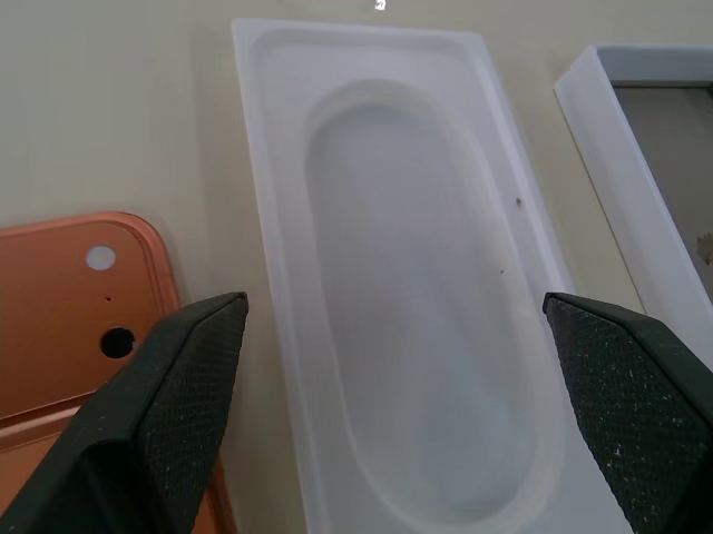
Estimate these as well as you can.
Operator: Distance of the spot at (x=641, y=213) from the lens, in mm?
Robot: Looks like 146 millimetres.
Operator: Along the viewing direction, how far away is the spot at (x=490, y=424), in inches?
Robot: It's roughly 4.7 inches from the lens.
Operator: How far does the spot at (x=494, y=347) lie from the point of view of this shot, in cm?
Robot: It's 12.7 centimetres away.
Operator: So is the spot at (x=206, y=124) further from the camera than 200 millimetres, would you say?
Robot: nope
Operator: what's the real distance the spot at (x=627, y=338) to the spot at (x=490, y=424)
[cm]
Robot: Best guess: 5.7 centimetres.
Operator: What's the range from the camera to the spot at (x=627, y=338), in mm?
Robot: Somewhere near 72 millimetres.
